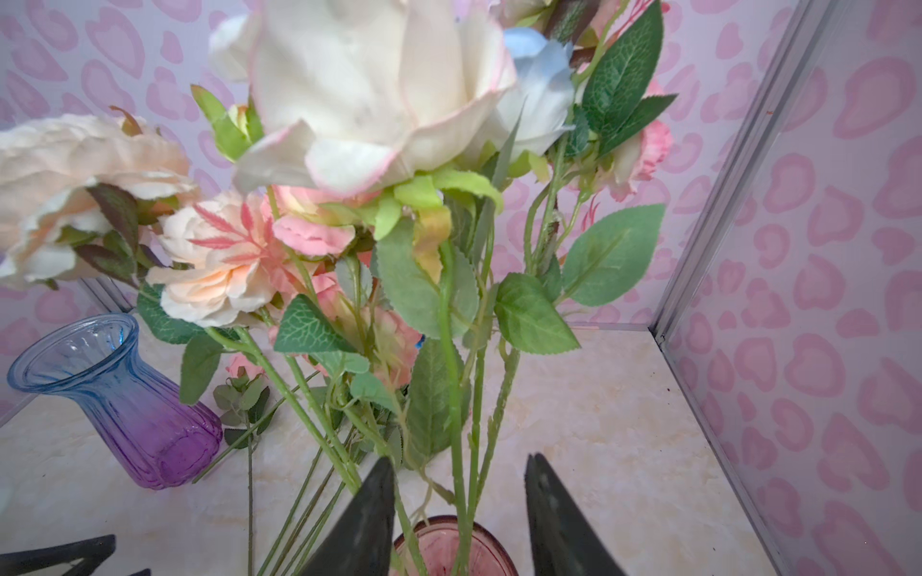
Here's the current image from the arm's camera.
Setting something down next to the leaf at pixel (536, 330) but not between the purple vase at pixel (158, 449) and the leaf at pixel (536, 330), which side of the leaf at pixel (536, 330) should it go, right or left?
right
Looking from the bottom of the picture upward, is the leaf at pixel (536, 330) seen later than the purple vase at pixel (158, 449)?
yes
If you scanned the image starting at its left edge, which would you reach last, the purple vase at pixel (158, 449) or the leaf at pixel (536, 330)?
the leaf
